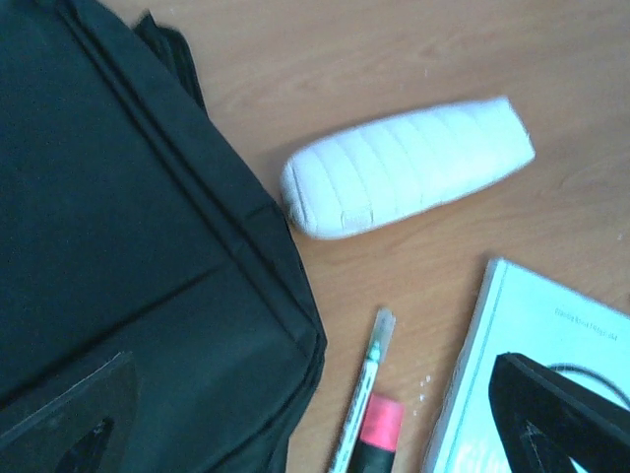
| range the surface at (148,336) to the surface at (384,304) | 18.1 cm |
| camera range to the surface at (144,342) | 24.4 cm |
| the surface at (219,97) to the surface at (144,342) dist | 24.8 cm |
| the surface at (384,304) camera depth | 31.9 cm |
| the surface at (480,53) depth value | 42.8 cm |
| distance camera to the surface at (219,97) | 38.1 cm |
